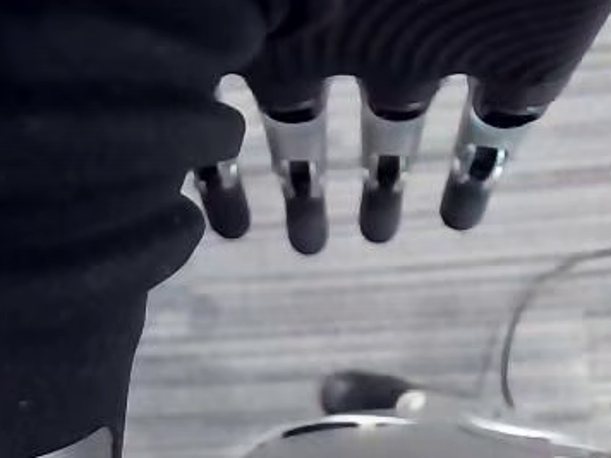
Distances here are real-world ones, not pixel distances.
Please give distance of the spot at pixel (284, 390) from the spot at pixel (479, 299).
Approximately 10.2in.
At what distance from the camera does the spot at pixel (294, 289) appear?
Approximately 25.3in.
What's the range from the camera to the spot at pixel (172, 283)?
Approximately 27.0in.
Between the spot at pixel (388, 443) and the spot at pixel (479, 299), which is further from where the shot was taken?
The spot at pixel (479, 299).
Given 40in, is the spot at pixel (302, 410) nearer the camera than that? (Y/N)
Y.
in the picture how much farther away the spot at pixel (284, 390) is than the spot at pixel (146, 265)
Approximately 21.9in.
